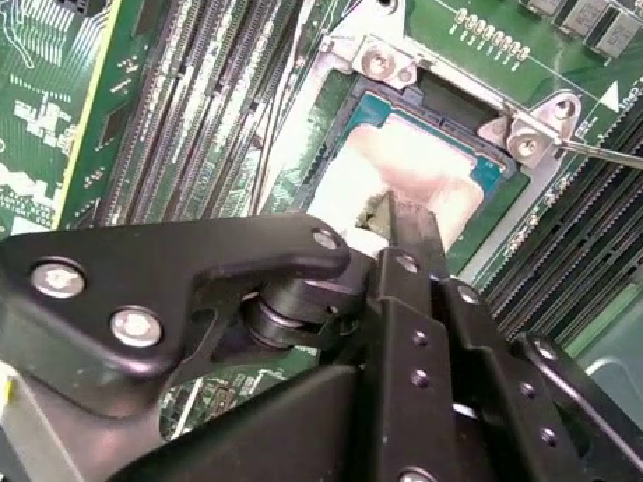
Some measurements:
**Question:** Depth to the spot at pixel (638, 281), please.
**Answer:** 17.2 cm

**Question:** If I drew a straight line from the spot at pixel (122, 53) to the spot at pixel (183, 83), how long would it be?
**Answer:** 2.5 cm

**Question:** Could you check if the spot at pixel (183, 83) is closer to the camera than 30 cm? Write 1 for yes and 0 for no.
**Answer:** 1

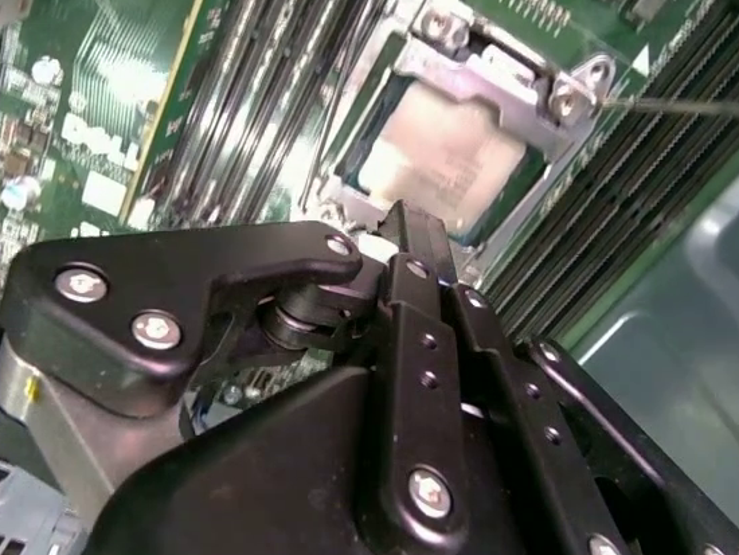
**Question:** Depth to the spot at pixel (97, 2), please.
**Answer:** 15.3 cm

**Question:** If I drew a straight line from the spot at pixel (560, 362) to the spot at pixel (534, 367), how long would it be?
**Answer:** 1.6 cm

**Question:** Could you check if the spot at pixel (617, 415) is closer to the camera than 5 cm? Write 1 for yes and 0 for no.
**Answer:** 0

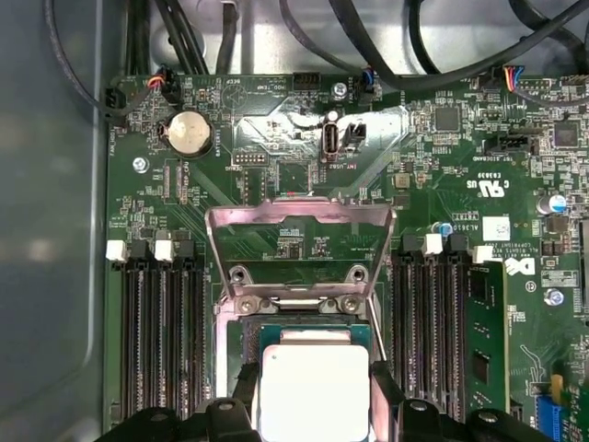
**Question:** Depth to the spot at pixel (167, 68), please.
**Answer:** 15.9 cm

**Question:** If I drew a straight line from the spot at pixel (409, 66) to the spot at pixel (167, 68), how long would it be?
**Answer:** 12.1 cm

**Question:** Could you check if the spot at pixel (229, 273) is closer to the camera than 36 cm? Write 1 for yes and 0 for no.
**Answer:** 1

